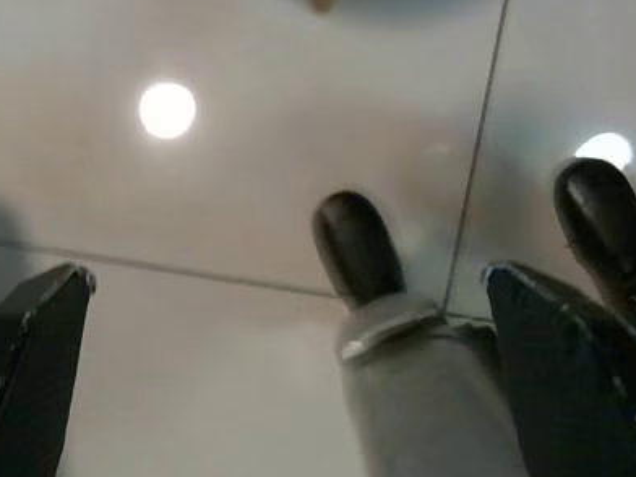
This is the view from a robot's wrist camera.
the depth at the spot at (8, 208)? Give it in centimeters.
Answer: ~73.3 cm
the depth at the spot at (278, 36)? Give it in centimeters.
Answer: ~68.8 cm
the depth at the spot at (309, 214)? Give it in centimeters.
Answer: ~70.7 cm
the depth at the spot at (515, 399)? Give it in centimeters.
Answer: ~10.9 cm
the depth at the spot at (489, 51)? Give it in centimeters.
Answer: ~67.9 cm
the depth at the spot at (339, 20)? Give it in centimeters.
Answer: ~68.1 cm
